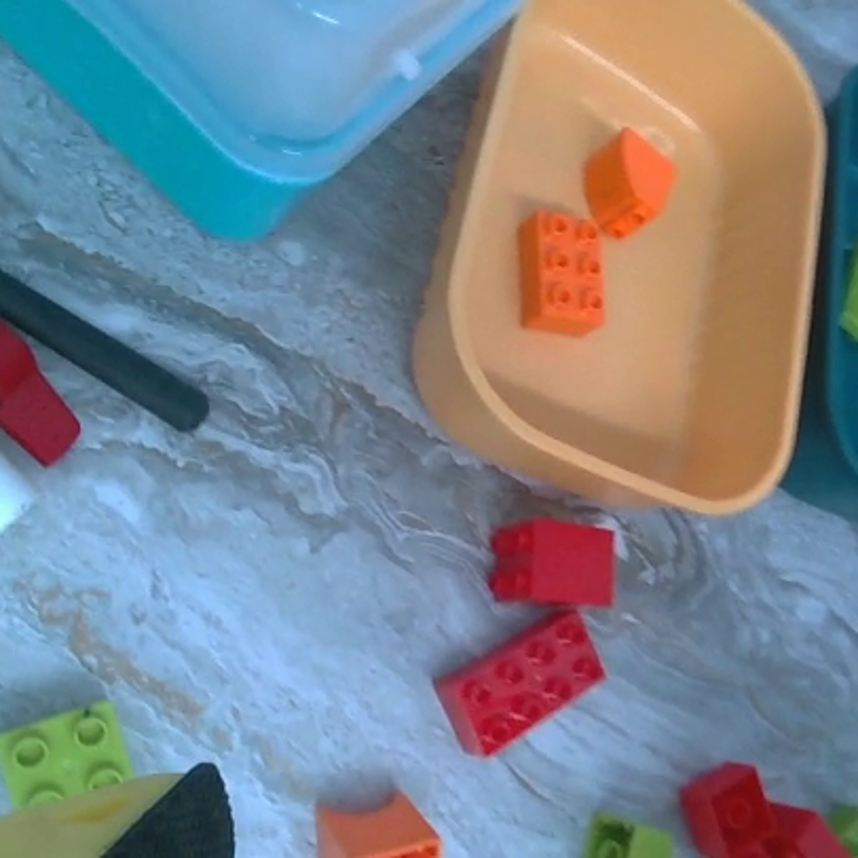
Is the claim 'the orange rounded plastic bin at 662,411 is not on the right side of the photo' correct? No
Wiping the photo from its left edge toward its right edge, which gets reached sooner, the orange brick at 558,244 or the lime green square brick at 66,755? The lime green square brick
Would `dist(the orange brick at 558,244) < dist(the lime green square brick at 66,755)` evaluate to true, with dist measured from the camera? No
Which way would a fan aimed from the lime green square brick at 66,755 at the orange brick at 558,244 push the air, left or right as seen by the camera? Right
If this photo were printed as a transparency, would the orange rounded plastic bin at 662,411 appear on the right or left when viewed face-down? Left
